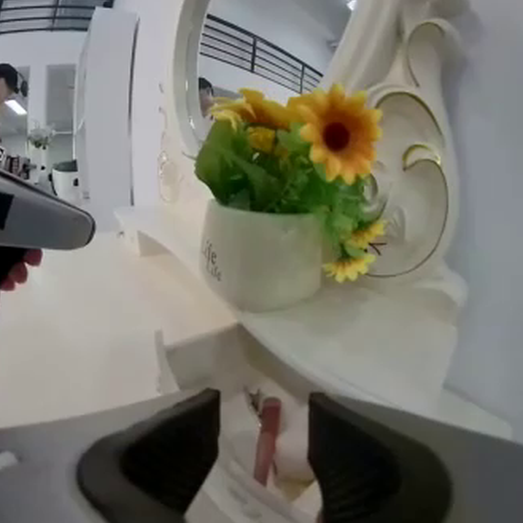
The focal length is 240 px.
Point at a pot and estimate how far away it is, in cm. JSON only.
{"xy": [264, 258], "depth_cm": 17.4}
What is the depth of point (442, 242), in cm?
17.5
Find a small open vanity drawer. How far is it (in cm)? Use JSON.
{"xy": [189, 352], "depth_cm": 18.7}
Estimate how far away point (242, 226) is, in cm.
17.0
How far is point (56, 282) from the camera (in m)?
0.378
